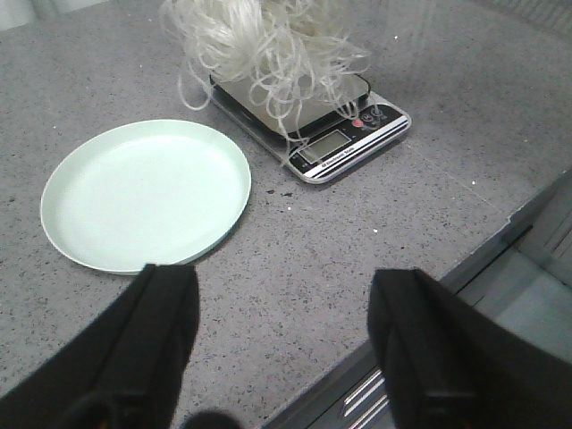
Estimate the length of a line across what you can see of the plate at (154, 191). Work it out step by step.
Actual span ≈ 18.1 cm
Edges: (41, 218), (249, 173)
Apparent span = √((249 − 41)² + (218 − 173)²) = 213 px
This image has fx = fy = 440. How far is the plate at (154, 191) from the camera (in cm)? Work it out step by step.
Distance = focal length × actual span ÷ apparent span = 440 × 18.1 ÷ 213 = 37.4 cm
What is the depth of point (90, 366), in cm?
7.4
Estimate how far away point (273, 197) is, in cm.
41.5
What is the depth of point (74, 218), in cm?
39.0
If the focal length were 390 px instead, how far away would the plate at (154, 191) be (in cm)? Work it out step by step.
Distance = focal length × actual span ÷ apparent span = 390 × 18.1 ÷ 213 = 33.1 cm
